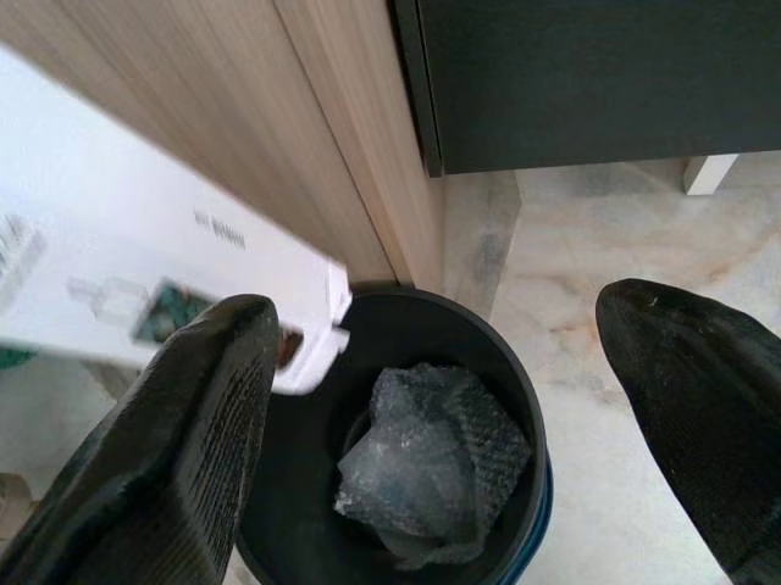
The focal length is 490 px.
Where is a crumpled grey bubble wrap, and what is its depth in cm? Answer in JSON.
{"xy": [432, 457], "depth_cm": 57.7}
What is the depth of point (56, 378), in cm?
90.1
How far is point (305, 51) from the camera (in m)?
0.238
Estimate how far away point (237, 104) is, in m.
0.276
